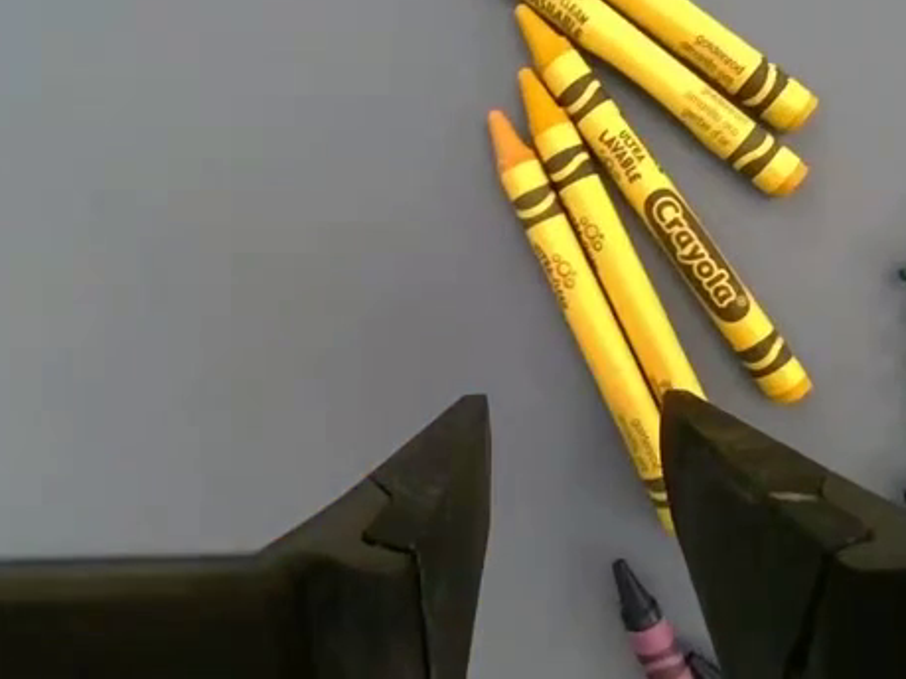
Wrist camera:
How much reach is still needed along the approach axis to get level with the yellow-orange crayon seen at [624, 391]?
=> About 13 millimetres.
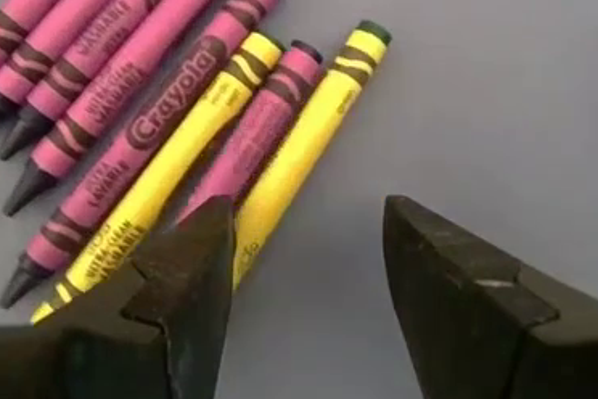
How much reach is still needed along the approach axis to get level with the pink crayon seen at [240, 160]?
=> About 6 millimetres.
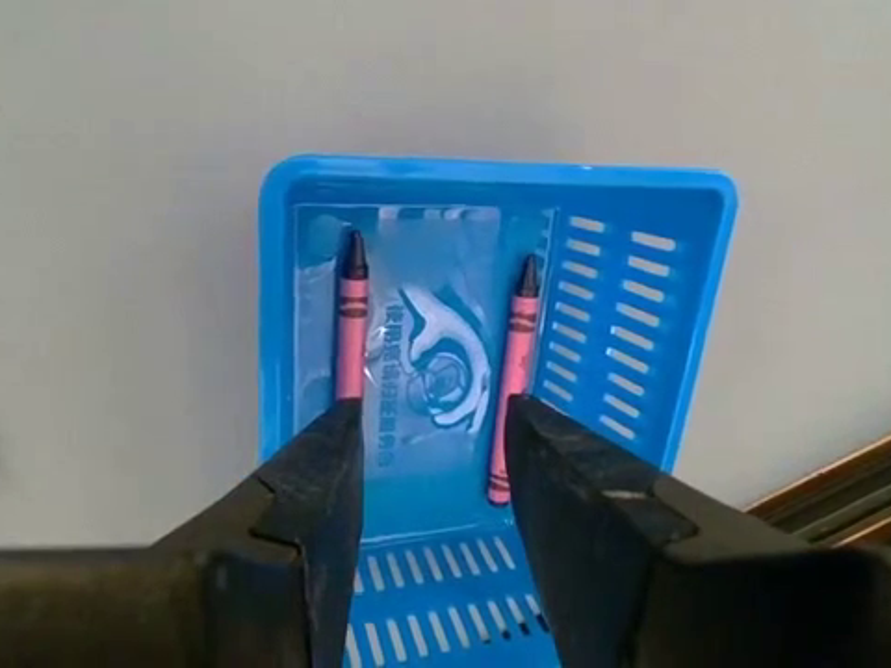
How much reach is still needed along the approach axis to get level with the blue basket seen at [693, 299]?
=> About 50 millimetres.
